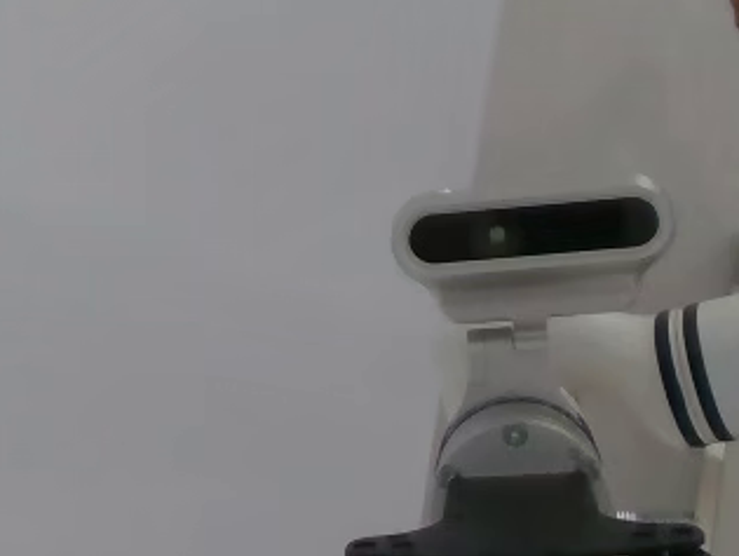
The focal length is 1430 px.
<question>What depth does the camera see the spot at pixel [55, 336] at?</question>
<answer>92.0 cm</answer>
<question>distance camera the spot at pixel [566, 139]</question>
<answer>204.7 cm</answer>
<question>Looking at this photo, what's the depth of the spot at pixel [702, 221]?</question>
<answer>209.8 cm</answer>
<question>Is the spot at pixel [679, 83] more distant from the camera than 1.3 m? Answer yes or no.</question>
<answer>yes</answer>
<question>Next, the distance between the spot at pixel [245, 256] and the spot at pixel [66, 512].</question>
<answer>20.0 cm</answer>
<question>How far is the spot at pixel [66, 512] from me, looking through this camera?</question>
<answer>91.9 cm</answer>
